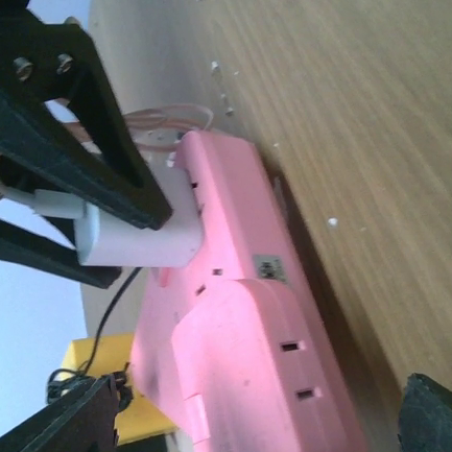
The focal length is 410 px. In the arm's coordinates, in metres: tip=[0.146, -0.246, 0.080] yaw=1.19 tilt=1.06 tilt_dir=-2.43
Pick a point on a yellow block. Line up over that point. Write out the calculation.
Yellow block: at (142, 420)
Spot straight below the gripper: (284, 394)
Error right in the image ≈ -0.138 m
Error up in the image ≈ -0.059 m
Image right, in the arm's axes = (cos(yaw), sin(yaw)) = (cos(1.19), sin(1.19)) = (0.372, 0.928)
Image up, in the arm's axes = (-sin(yaw), cos(yaw)) = (-0.928, 0.372)
Move = error right × image right + error up × image up = -0.138 × (0.372, 0.928) + (-0.059) × (-0.928, 0.372) = (0.003, -0.150) m
Goal = tip + move = (0.146, -0.246) + (0.003, -0.150) = (0.149, -0.396) m
Length of the move = √(0.003² + (-0.150)²) = 0.150 m
Lined up to begin with (within 0.02 m)? 0.150 ≥ 0.02, so no
